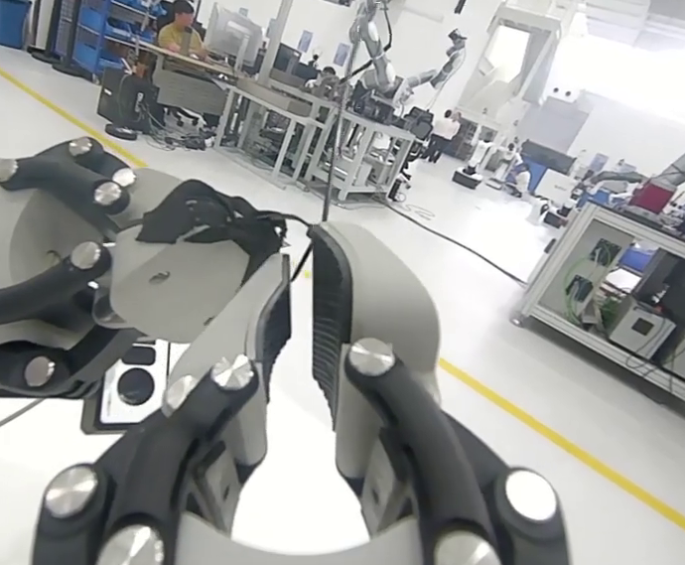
How far away from the viewer does pixel (406,408) sit?
Answer: 0.08 meters
Is pixel (349,169) nearer the camera than pixel (71,383), or is it the reverse?
Answer: pixel (71,383)
Estimate the camera's range to pixel (420,257).
Answer: 3.65 meters
